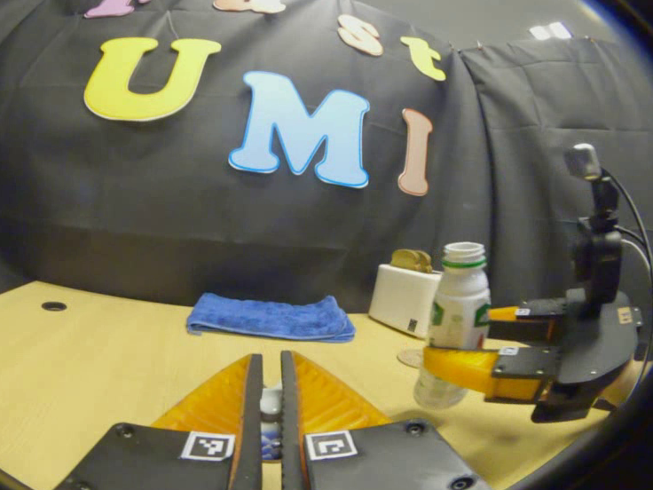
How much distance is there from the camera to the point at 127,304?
1.791 ft

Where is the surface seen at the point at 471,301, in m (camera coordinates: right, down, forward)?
(0.123, 0.053, 0.211)

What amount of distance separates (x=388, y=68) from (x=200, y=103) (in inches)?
26.55

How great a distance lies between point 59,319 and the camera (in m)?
0.35

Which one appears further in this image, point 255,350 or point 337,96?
point 337,96

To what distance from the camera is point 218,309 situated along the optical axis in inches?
22.74

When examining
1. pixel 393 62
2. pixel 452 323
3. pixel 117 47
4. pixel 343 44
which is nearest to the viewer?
pixel 452 323

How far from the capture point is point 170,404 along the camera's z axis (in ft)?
0.84

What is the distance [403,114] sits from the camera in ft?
2.75

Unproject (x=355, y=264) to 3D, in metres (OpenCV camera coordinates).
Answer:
(0.082, 0.063, 0.789)

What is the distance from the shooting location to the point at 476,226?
0.93 metres

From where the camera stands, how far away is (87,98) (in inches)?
17.39

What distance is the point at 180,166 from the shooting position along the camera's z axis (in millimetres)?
574

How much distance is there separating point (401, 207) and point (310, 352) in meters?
0.55

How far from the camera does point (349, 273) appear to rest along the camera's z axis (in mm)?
784

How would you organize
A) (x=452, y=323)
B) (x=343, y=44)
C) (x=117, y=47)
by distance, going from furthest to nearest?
1. (x=343, y=44)
2. (x=117, y=47)
3. (x=452, y=323)

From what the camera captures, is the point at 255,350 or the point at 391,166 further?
the point at 391,166

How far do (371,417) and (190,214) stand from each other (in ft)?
2.06

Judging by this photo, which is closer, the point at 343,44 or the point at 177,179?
the point at 177,179

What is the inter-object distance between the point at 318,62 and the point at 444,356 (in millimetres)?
894

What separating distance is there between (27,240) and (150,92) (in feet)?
1.83

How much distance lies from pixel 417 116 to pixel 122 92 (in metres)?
0.92

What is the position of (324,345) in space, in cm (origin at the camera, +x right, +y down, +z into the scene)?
(0.3, 23.8, 56.0)
